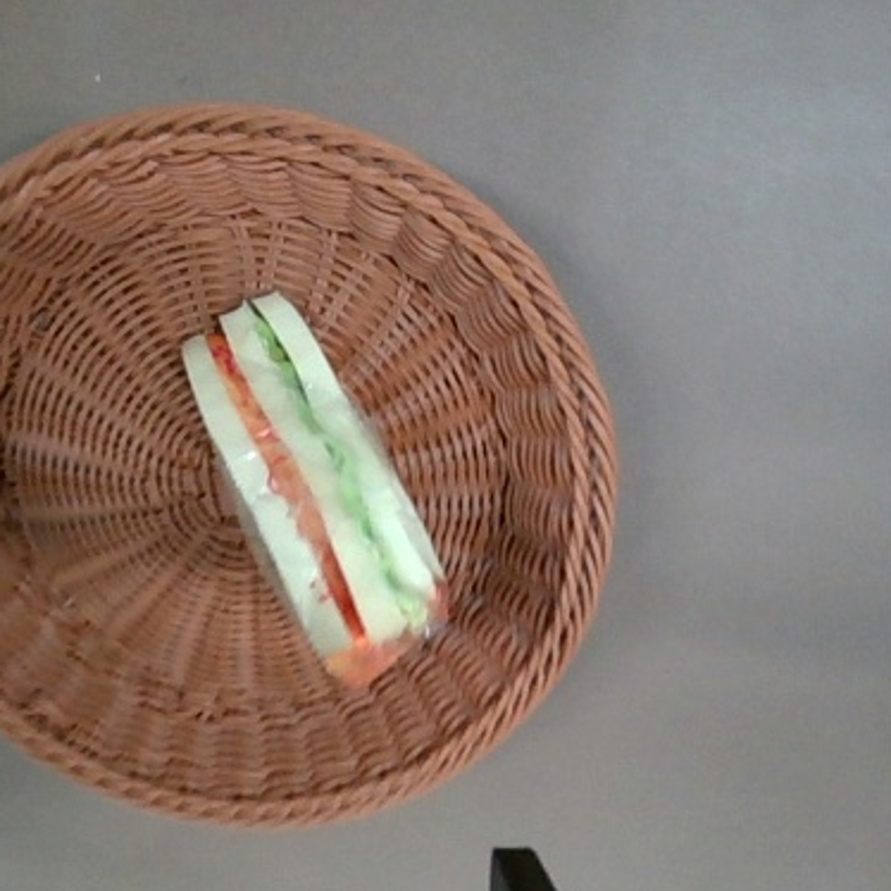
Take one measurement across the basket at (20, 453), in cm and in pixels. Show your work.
Real span ≈ 28.3 cm
Opposite edges: (237, 108), (237, 820)
Apparent span = 820 - 108 = 712 px
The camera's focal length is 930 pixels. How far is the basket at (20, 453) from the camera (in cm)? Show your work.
Distance = focal length * real span / apparent span = 930 * 28.3 / 712 = 37.0 cm
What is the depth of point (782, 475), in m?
0.397
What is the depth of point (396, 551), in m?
0.300
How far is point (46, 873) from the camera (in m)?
0.491
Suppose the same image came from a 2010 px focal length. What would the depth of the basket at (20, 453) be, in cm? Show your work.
Distance = focal length * real span / apparent span = 2010 * 28.3 / 712 = 79.9 cm
